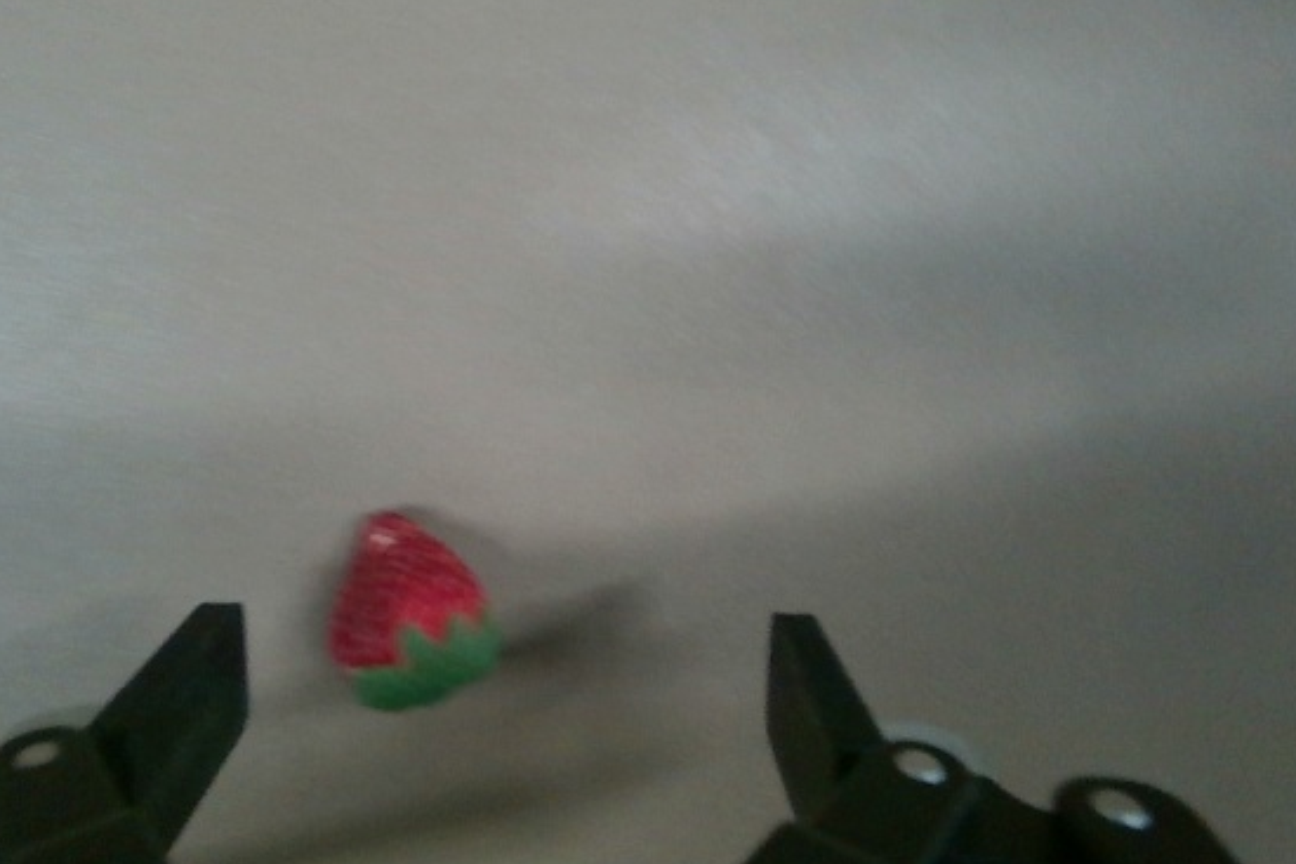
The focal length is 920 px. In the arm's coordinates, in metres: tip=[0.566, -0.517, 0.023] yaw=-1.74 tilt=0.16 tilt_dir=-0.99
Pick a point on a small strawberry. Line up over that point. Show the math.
Small strawberry: pixel (413, 639)
Going straight down, the gripper lands at: (505, 644)
Offset right in the image ~ -0.017 m
Offset up in the image ~ 0.005 m
Image right, in the arm's axes = (cos(yaw), sin(yaw)) = (cos(-1.74), sin(-1.74)) = (-0.168, -0.986)
Image up, in the arm's axes = (-sin(yaw), cos(yaw)) = (0.986, -0.168)
Move = offset right * image right + offset up * image up = -0.017 * (-0.168, -0.986) + 0.005 * (0.986, -0.168) = (0.008, 0.016) m
New position = tip + move = (0.566, -0.517) + (0.008, 0.016) = (0.574, -0.501) m
Length of the move = sqrt(0.008**2 + 0.016**2) = 0.018 m
Lined up already (within 0.02 m)? 0.018 < 0.02, so yes
